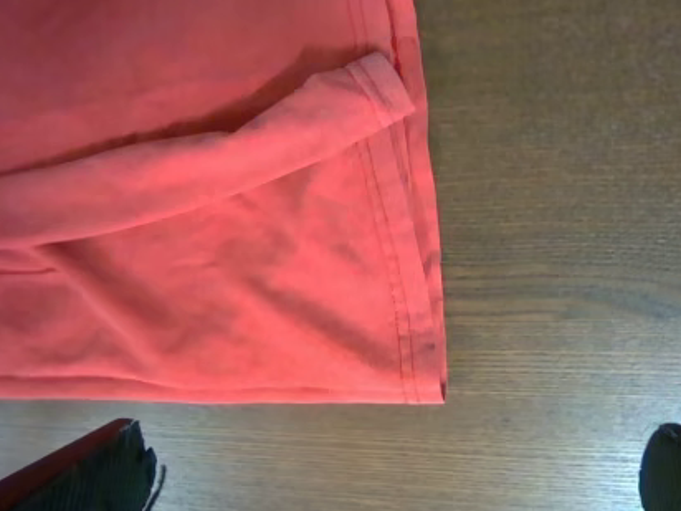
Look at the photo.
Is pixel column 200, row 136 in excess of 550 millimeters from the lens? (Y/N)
N.

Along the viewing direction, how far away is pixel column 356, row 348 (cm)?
27.2 centimeters.

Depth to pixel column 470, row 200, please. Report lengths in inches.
10.3 inches.

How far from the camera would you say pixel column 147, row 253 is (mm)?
305 millimeters.

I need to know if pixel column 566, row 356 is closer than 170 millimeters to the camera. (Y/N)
N.

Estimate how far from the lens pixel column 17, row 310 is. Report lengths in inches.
12.9 inches.

